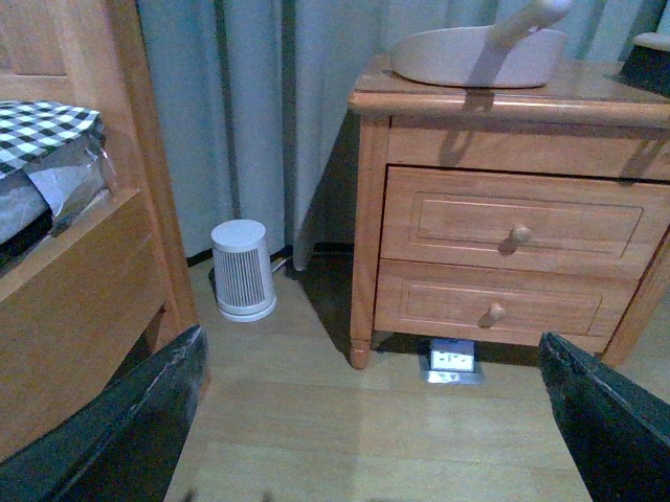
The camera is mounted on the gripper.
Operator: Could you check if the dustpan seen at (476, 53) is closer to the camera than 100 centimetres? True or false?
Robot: True.
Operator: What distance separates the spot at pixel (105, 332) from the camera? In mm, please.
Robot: 451
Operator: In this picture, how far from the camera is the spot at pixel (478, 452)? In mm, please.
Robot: 645
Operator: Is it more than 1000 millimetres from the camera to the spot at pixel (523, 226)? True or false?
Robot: False.
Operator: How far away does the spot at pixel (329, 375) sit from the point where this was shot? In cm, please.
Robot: 78.6
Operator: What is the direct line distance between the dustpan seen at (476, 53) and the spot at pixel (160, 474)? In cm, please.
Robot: 54.4
